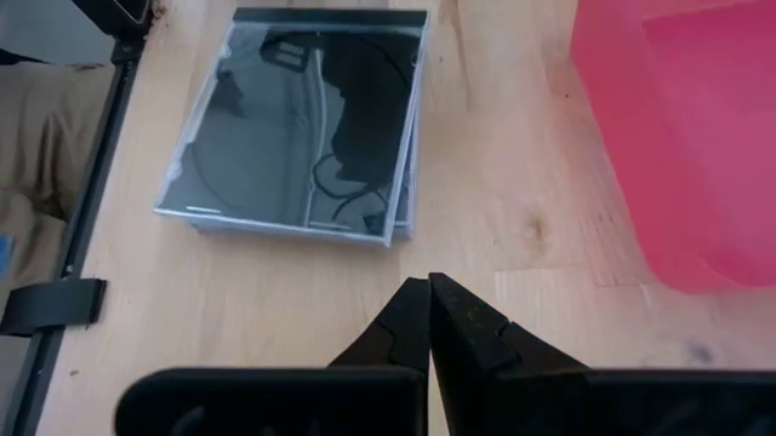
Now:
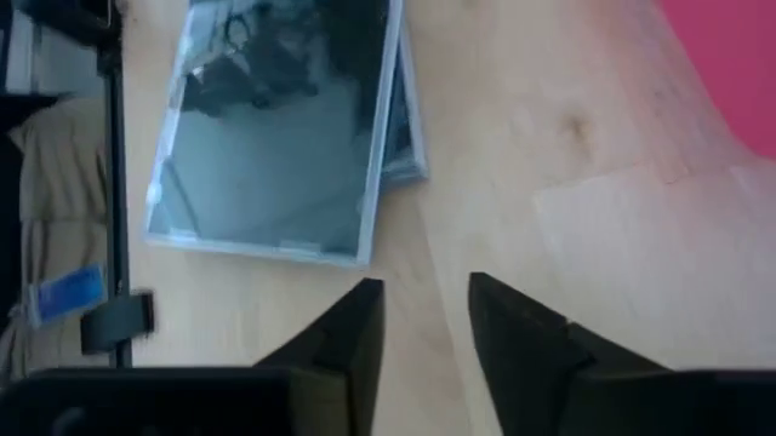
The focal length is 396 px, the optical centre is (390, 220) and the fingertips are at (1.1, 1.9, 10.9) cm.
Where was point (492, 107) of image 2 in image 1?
[475, 193]
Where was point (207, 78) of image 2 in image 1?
[239, 81]
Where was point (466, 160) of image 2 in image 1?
[446, 231]
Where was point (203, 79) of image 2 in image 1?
[235, 81]
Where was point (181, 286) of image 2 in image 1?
[143, 283]
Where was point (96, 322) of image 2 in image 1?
[28, 301]
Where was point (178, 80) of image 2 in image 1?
[210, 78]
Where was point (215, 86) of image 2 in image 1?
[244, 90]
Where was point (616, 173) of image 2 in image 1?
[561, 270]
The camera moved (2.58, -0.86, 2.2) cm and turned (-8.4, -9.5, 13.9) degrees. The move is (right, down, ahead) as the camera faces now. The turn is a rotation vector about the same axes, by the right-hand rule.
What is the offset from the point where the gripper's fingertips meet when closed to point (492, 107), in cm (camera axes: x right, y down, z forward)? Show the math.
Match in image 1: (475, 193)
Lens distortion: small
Corrected for the turn = (475, 193) rotated by (8.4, 9.5, -13.9) degrees = (532, 101)
Parallax in x = 532 - 492 = 40 px
Pixels from centre = 532 - 390 = 142 px
Depth = (focal length * move right - pixels from centre * move ahead) / parallax = (396 * 2.58 - 142 * 2.2) / 40 = (1021.68 - 312.4) / 40 = 709.28 / 40 = 17.7 cm
Right of the camera = (x - centre x) * depth / focal length = (492 - 390) * 17.7 / 396 = 4.6 cm
Down from the camera = (y - centre y) * depth / focal length = (107 - 220) * 17.7 / 396 = -5.1 cm
Offset = (right, down, depth) - fingertips = (4.6, -5.1, 17.7) - (1.1, 1.9, 10.9) = (3.5, -7.0, 6.8) cm
Between the fingers? no
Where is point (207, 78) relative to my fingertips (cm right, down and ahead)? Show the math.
Match in image 1: (239, 81)
Lens distortion: small
Corrected for the turn = (239, 81) rotated by (8.4, 9.5, -13.9) degrees = (268, 56)
Parallax in x = 268 - 207 = 61 px
Pixels from centre = 268 - 390 = -122 px
Depth = (focal length * move right - pixels from centre * move ahead) / parallax = (396 * 2.58 - (-122) * 2.2) / 61 = (1021.68 - (-268.4)) / 61 = 1290.08 / 61 = 21.1 cm
Right of the camera ~ -9.9 cm
Down from the camera ~ -7.7 cm
Offset = (right, down, depth) - fingertips = (-9.9, -7.7, 21.1) - (1.1, 1.9, 10.9) = (-11.0, -9.6, 10.2) cm
Between the fingers? no
